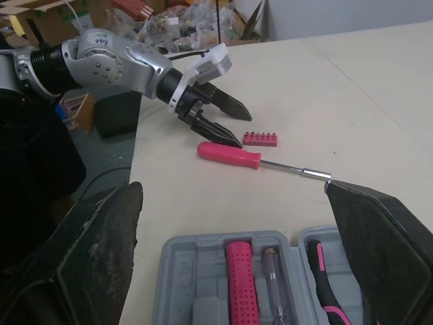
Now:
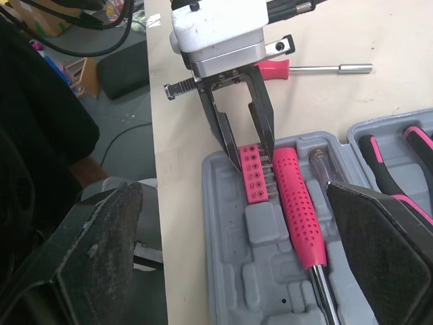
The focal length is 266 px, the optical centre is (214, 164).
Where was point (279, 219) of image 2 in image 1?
[223, 315]
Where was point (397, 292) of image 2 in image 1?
on the gripper
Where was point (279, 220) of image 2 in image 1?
[223, 317]
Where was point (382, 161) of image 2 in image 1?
[324, 269]
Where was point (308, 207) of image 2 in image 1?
[251, 308]
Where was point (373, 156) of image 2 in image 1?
[317, 263]
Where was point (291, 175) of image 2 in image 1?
[242, 271]
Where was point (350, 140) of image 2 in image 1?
[299, 244]
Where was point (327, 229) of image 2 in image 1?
out of view
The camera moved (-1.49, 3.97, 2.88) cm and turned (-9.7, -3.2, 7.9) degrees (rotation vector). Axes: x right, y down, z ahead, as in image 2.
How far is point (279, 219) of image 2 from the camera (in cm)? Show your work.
Same point in image 1: (223, 315)
Lens distortion: small
With the camera's turn undone = (223, 315) rotated by (9.7, 3.2, -7.9) degrees = (253, 258)
Disparity in y = 258 - 219 = 39 px
Pixels from centre = 258 - 164 = 94 px
Depth = (focal length · move down - pixels from centre · move ahead) / disparity = (266 · 3.97 - 94 · 2.88) / 39 = (1056.02 - 270.72) / 39 = 785.3 / 39 = 20.1 cm
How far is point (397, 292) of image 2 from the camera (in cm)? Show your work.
Same point in image 1: it moves with the camera, so can't triangulate
Depth by eye ≈ 6.2 cm
